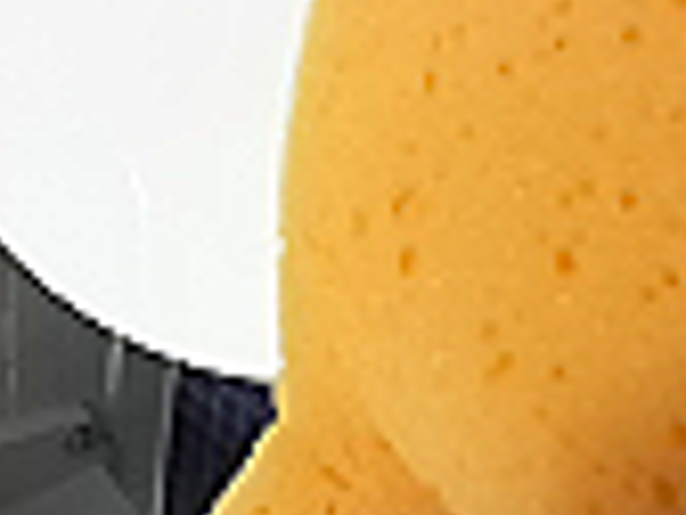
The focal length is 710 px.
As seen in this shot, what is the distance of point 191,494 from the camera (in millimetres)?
1300

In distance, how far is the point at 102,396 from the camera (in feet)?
3.853

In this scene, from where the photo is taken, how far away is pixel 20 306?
98.8cm

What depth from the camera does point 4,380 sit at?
1019mm

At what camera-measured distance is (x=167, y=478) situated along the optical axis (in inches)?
52.76

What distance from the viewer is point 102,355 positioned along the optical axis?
3.721 ft

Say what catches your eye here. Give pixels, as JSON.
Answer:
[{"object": "sponge", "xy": [665, 224]}]
